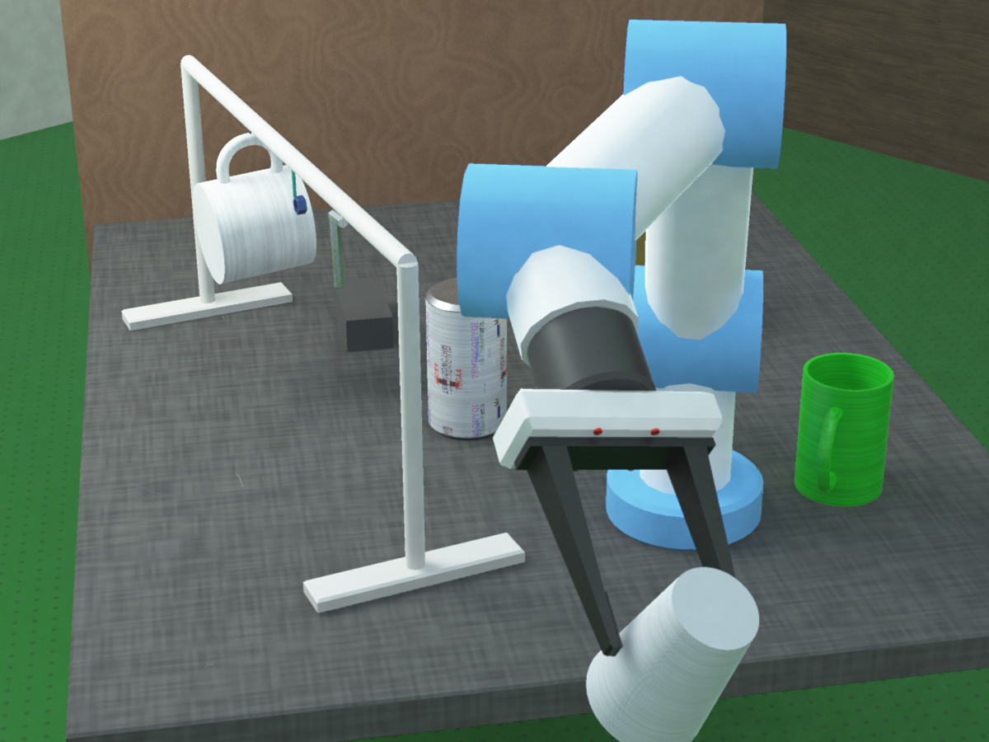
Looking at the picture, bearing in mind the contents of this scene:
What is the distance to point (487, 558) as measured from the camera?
4.249 ft

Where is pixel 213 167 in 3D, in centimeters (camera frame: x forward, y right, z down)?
(193.2, -30.4, -21.9)

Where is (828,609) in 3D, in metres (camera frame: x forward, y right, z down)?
(1.254, 0.234, 0.167)

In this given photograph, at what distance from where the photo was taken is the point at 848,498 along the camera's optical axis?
4.529ft

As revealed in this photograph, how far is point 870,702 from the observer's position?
221.9cm

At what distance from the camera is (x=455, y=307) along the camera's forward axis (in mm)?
1431

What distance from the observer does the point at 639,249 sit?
5.262 ft

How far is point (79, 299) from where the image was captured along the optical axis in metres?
3.356

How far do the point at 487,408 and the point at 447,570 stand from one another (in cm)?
22.1

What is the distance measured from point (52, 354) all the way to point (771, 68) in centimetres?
226.1

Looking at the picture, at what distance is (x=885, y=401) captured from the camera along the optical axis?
1.357 m

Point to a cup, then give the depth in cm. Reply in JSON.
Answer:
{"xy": [674, 659], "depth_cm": 85.8}

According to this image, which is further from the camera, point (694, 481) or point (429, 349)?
point (429, 349)

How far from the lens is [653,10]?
194.5cm

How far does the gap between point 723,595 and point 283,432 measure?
696 mm

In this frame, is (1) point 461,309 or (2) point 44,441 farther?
(2) point 44,441

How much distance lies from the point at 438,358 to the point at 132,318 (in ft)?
1.220

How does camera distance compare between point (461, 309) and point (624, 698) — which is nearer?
point (624, 698)
